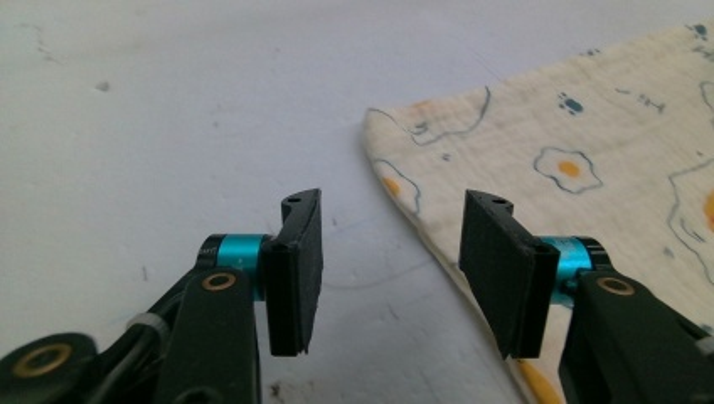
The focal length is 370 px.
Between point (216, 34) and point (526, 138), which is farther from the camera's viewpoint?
point (216, 34)

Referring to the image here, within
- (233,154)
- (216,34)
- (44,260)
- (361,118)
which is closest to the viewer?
(44,260)

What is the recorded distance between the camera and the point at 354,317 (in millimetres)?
120

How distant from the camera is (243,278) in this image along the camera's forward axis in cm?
6.9

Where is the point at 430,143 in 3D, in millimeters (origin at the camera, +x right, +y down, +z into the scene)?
(34, -27, 169)

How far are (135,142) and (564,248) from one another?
160 mm

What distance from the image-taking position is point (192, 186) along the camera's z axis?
143mm

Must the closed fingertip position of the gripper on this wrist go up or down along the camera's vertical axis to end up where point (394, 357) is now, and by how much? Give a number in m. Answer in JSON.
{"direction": "down", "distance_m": 0.041}

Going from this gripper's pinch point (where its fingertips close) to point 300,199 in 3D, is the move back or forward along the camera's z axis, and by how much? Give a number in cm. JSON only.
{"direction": "back", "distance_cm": 1.8}

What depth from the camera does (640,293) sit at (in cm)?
6.5

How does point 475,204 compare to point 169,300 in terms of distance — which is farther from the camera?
point 475,204

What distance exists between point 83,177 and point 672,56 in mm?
340

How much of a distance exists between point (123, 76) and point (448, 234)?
168mm

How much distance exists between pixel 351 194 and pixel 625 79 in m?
0.191

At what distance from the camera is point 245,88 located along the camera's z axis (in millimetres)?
179

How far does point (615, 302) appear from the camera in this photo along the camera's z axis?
6.3cm

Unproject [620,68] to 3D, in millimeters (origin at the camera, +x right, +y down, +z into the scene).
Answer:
(163, -83, 224)

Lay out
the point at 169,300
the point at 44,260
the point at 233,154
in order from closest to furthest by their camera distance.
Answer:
the point at 169,300, the point at 44,260, the point at 233,154

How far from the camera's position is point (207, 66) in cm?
18.5

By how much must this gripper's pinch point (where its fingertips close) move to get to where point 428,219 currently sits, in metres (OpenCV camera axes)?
(0.019, -0.001, 0.031)

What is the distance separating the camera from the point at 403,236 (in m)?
0.139

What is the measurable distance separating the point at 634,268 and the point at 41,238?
0.711 ft

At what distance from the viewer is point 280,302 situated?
0.073 m

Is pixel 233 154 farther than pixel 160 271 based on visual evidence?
Yes

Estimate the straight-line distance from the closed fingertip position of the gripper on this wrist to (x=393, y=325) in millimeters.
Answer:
33

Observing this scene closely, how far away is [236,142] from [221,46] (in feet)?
0.240

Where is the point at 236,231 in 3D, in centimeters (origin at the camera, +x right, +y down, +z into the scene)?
(-4.4, 1.1, 13.3)
